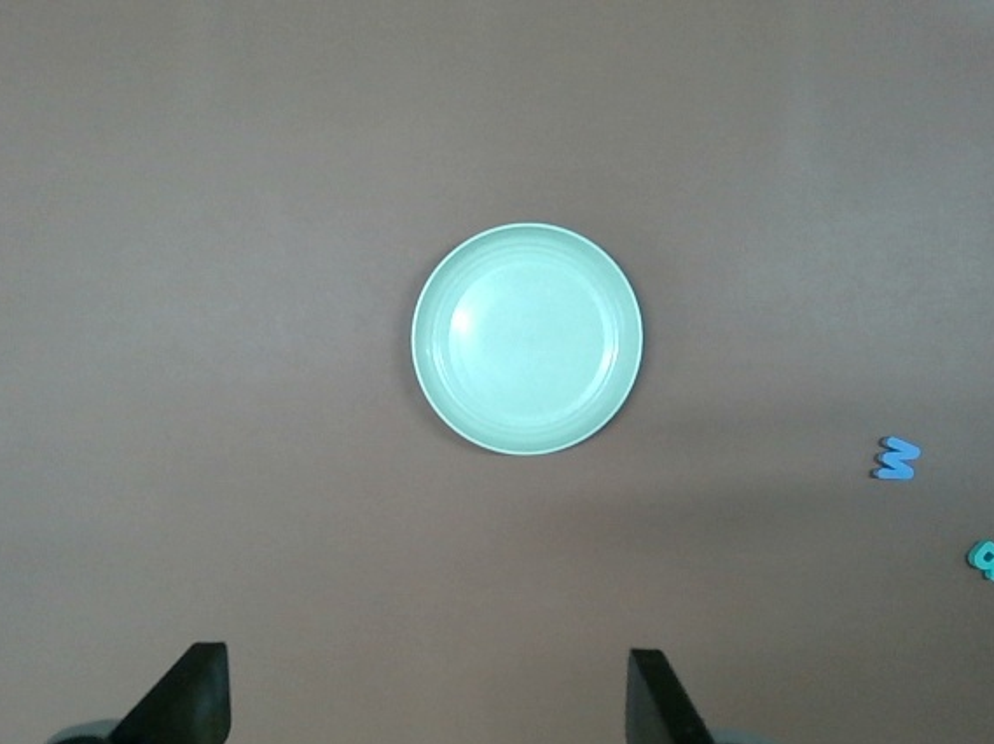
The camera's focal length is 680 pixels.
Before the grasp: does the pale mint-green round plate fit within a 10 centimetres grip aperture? No
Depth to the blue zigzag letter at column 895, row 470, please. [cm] 61.5 centimetres
